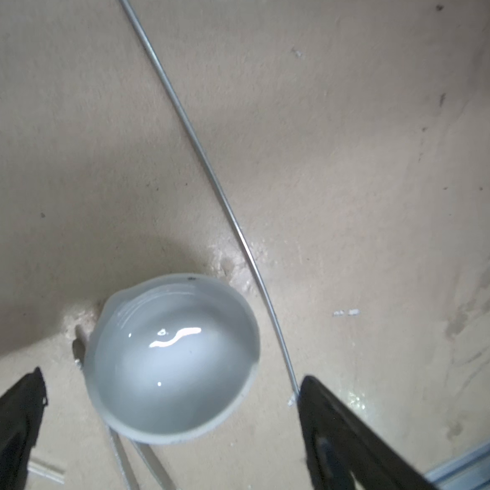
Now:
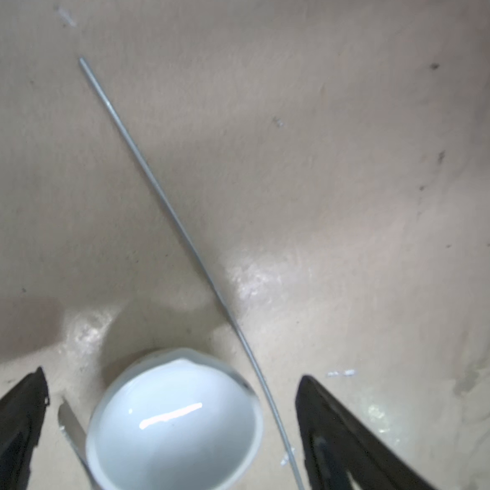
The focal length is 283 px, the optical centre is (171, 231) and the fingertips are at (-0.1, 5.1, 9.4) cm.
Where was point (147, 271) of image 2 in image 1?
[167, 200]
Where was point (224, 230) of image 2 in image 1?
[242, 161]
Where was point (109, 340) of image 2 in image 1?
[126, 272]
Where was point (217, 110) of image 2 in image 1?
[239, 36]
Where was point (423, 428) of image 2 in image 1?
[417, 369]
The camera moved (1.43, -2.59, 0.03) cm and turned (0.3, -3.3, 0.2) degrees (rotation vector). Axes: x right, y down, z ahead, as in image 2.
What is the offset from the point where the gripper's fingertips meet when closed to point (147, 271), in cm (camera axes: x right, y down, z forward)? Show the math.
Same point in image 1: (167, 200)
Lens distortion: small
Corrected for the turn = (167, 200) rotated by (-0.3, 3.3, -0.2) degrees = (183, 201)
Shift in y = 201 - 271 = -70 px
Pixels from centre = 201 - 231 = -30 px
Depth = (focal length × move down - pixels from centre × move ahead) / shift = (283 × (-2.59) - (-30) × 0.03) / (-70) = (-732.97 - (-0.9)) / (-70) = -732.07 / (-70) = 10.5 cm
Right of the camera = (x - centre x) × depth / focal length = (147 - 171) × 10.5 / 283 = -0.9 cm
Down from the camera = (y - centre y) × depth / focal length = (271 - 231) × 10.5 / 283 = 1.5 cm
From the fingertips = (right, down, depth) - fingertips = (-0.9, 1.5, 10.5) - (-0.1, 5.1, 9.4) = (-0.8, -3.6, 1.1) cm
Between the fingers? no
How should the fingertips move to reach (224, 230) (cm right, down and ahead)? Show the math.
Same point in image 1: (242, 161)
Lens distortion: small
Corrected for the turn = (242, 161) rotated by (-0.3, 3.3, -0.2) degrees = (259, 161)
Shift in y = 161 - 230 = -69 px
Pixels from centre = 161 - 231 = -70 px
Depth = (focal length × move down - pixels from centre × move ahead) / shift = (283 × (-2.59) - (-70) × 0.03) / (-69) = (-732.97 - (-2.1)) / (-69) = -730.87 / (-69) = 10.6 cm
Right of the camera = (x - centre x) × depth / focal length = (224 - 171) × 10.6 / 283 = 2.0 cm
Down from the camera = (y - centre y) × depth / focal length = (230 - 231) × 10.6 / 283 = 0.0 cm
From the fingertips = (right, down, depth) - fingertips = (2.0, 0.0, 10.6) - (-0.1, 5.1, 9.4) = (2.1, -5.1, 1.2) cm
Between the fingers? no
